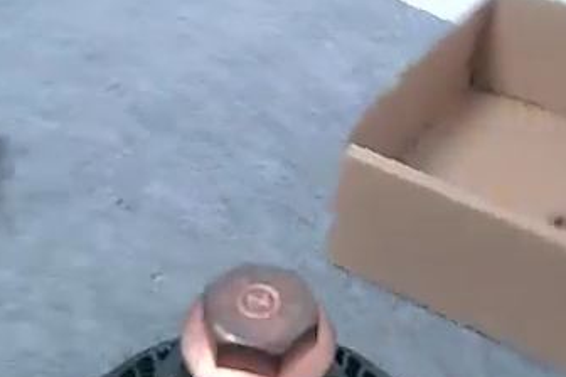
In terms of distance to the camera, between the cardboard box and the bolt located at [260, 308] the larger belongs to the cardboard box.
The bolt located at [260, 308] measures 1.7 cm across.
